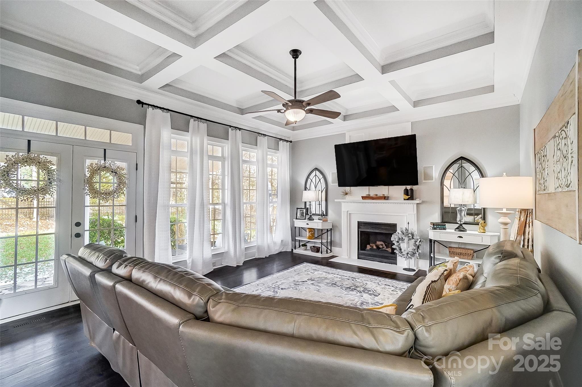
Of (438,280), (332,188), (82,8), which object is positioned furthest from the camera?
(332,188)

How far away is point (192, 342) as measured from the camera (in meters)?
1.13

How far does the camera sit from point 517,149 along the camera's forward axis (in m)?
4.09

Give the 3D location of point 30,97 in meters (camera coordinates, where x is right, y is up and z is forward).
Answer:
(-2.91, 1.07, 3.05)

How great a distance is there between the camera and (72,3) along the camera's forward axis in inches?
86.0

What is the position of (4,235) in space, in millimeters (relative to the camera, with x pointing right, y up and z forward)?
(-3067, -448, 2916)

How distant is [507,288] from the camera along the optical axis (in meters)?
1.23

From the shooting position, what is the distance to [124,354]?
1907 mm

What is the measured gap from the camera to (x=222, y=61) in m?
3.15

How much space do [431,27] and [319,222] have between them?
3.90 meters

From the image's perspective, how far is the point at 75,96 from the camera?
338cm

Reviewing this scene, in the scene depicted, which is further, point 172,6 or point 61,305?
point 61,305

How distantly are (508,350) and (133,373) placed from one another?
2.13m

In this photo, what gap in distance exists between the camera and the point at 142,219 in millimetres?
3953

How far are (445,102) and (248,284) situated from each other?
424cm

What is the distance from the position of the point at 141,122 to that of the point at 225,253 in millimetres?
2591

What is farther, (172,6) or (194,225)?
(194,225)

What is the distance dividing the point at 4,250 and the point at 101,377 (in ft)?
6.62

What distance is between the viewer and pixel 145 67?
3.60 meters

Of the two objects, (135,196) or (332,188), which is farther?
(332,188)

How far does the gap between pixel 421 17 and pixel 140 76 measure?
3529 millimetres

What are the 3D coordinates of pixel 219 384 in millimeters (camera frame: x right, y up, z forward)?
(-296, -790, 1133)

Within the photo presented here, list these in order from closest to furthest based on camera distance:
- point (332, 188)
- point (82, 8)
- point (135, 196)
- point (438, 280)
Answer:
point (438, 280) < point (82, 8) < point (135, 196) < point (332, 188)
